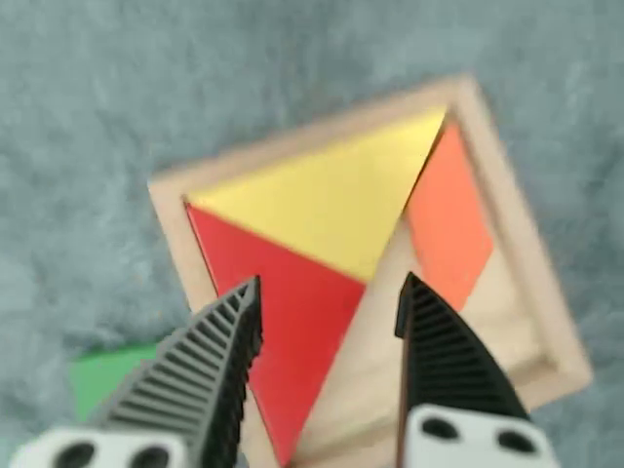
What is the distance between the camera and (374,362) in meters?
0.159

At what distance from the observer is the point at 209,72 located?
0.166 meters

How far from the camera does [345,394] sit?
0.157m

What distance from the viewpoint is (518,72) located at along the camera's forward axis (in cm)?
16.9

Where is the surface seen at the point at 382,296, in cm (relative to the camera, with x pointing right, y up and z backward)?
(2.6, -2.3, -16.0)

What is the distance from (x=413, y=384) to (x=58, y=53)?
0.559 ft

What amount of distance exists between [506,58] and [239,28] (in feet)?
0.336

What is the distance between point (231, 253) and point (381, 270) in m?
0.054

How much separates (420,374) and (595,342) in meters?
0.113

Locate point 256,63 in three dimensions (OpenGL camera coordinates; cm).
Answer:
(-2.0, 6.5, -16.7)

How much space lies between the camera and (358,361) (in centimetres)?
15.9

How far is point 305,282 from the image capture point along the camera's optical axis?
15.5cm

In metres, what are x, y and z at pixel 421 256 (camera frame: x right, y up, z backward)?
(0.040, -0.008, -0.160)

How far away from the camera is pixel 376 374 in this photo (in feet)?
0.522

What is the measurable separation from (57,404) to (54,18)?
0.143m

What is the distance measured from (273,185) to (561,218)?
0.108m

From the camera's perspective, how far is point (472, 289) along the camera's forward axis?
16.0cm

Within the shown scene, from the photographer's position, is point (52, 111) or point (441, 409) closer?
point (441, 409)

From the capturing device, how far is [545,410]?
6.38 inches

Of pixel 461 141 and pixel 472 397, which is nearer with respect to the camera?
pixel 472 397
